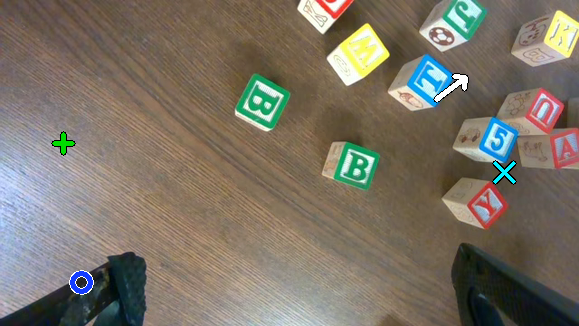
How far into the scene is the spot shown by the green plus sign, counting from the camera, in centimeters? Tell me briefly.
I'd say 21.1 centimeters.

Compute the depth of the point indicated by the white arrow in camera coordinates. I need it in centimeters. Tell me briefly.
About 26.6 centimeters.

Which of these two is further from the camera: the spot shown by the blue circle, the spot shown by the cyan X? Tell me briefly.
The spot shown by the cyan X sits farther back.

